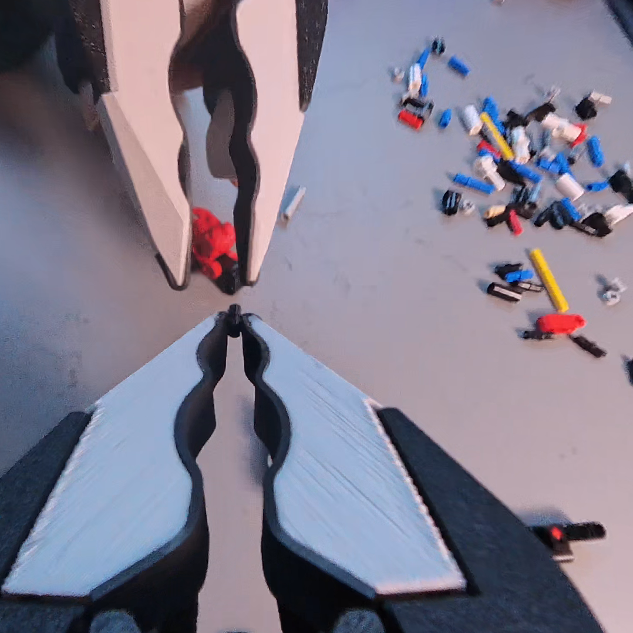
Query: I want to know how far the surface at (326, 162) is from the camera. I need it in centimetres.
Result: Roughly 28.9 cm.
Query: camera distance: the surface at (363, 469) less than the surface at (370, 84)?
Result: Yep
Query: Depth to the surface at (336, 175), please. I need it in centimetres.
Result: Depth: 28.7 cm.
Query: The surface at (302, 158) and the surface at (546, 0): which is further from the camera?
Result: The surface at (546, 0), I'd say.
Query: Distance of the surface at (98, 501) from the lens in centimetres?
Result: 6.8 cm or so.
